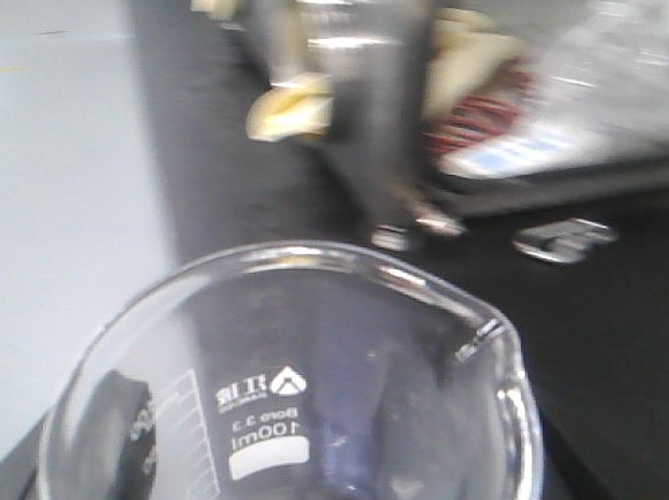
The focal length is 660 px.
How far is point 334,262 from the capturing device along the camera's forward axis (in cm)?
11.1

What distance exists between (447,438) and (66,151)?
2279mm

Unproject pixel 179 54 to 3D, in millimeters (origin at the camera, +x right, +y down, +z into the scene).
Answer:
(-231, -293, 987)

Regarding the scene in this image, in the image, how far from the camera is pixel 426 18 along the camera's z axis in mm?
484

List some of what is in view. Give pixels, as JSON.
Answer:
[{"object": "beaker", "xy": [287, 420]}]

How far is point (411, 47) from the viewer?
49.6cm

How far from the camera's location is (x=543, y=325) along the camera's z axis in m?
0.541

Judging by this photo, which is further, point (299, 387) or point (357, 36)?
point (357, 36)

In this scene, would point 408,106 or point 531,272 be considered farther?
point 531,272

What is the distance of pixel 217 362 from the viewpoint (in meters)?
0.109

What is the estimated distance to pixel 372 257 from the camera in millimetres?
116

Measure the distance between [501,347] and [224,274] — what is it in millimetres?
45

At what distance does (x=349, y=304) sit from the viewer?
4.41 inches

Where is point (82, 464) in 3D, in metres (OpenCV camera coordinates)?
(-0.033, 0.028, 0.085)

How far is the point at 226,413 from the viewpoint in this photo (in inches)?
4.35

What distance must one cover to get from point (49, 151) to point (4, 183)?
211 mm

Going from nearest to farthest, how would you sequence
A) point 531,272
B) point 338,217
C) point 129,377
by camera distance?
point 129,377
point 531,272
point 338,217
